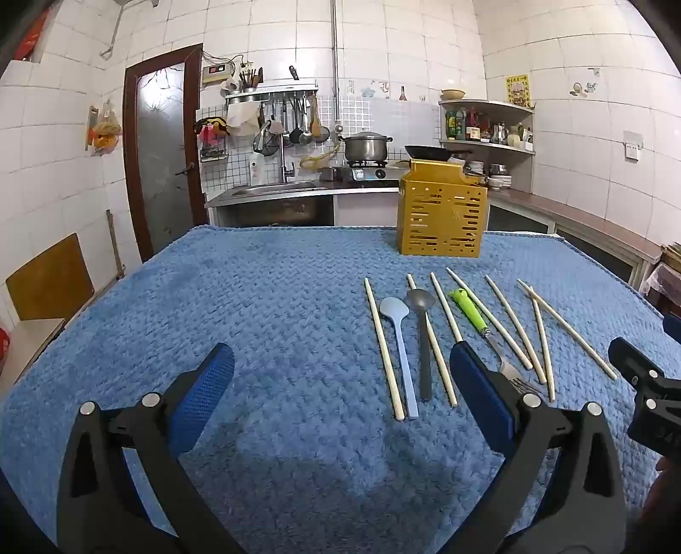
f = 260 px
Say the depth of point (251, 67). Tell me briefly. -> Point (251, 67) sits 1.260m from the camera.
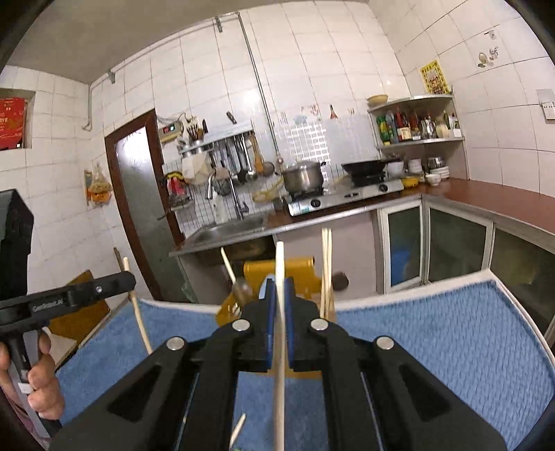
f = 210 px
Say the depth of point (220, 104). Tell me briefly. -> Point (220, 104) sits 1.437m from the camera.
